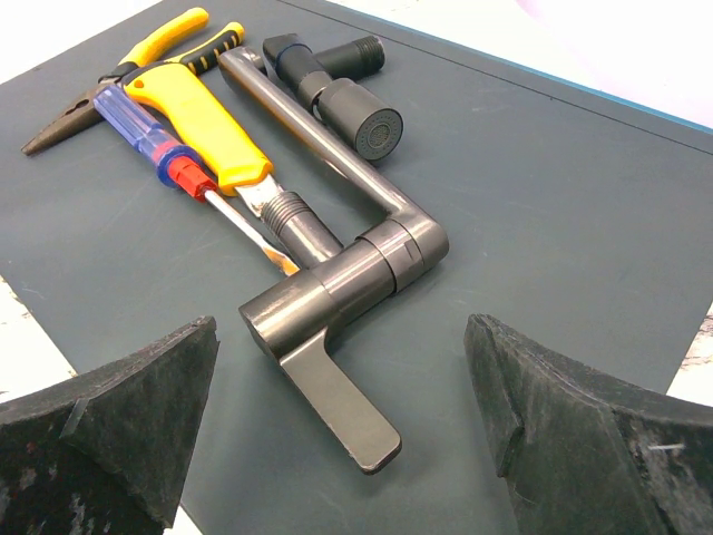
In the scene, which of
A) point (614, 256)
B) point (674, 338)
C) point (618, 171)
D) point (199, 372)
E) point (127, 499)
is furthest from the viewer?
point (618, 171)

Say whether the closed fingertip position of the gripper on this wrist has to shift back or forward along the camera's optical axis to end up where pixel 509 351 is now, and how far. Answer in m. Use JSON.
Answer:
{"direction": "back", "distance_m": 0.036}

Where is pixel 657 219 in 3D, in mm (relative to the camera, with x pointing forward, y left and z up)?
(194, -134, 23)

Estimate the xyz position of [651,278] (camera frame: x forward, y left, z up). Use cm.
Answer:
(17.8, -12.0, -0.3)

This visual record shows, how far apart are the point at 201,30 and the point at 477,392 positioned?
32.9cm

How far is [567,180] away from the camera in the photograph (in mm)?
211

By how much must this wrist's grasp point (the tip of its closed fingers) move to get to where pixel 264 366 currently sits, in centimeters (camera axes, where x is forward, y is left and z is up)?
(2.3, 3.2, -1.8)

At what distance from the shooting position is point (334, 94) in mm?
221

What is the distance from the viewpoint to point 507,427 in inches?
4.55

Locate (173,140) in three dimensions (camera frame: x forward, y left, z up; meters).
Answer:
(0.229, 0.099, 0.068)

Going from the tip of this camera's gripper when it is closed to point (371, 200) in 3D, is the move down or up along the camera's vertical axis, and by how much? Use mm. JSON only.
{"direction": "up", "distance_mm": 50}

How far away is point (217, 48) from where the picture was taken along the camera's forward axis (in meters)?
0.30

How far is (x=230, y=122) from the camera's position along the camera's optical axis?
239 mm

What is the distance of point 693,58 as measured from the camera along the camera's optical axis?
268 mm

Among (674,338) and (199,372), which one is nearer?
(199,372)

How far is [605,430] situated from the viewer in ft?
0.22

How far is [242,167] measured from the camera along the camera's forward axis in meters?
0.22

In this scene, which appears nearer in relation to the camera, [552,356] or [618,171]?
[552,356]

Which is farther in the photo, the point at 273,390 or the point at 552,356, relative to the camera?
the point at 273,390

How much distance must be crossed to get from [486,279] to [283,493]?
0.371 ft

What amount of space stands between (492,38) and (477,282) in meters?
0.29

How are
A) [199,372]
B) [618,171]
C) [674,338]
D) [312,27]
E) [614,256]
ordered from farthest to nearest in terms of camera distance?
1. [312,27]
2. [618,171]
3. [614,256]
4. [674,338]
5. [199,372]

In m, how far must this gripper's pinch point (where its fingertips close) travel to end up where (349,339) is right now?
0.03

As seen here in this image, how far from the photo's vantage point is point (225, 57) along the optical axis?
260 millimetres

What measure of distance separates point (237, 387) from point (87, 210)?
142 millimetres

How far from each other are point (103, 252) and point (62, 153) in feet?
0.31

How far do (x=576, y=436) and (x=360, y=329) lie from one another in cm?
10.6
